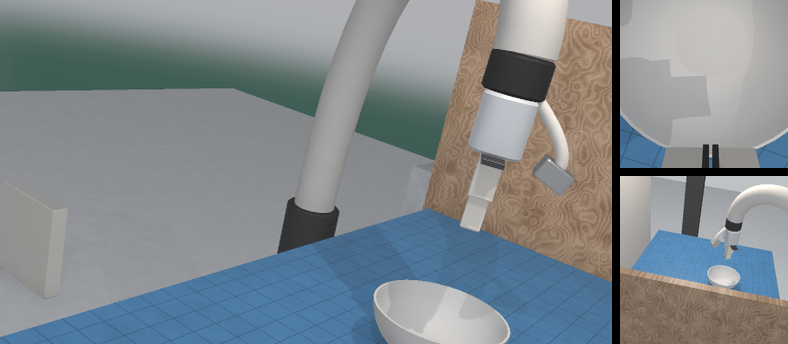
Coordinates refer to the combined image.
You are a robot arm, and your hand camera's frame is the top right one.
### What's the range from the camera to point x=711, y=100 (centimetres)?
Its depth is about 24.6 centimetres.

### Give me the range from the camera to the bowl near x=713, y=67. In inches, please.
Close to 9.5 inches.

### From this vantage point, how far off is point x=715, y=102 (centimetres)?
Maybe 24.5 centimetres.

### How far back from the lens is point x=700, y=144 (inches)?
8.8 inches or so.

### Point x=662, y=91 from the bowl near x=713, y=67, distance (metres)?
0.050 metres or so.

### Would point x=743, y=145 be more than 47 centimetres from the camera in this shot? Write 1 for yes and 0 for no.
0

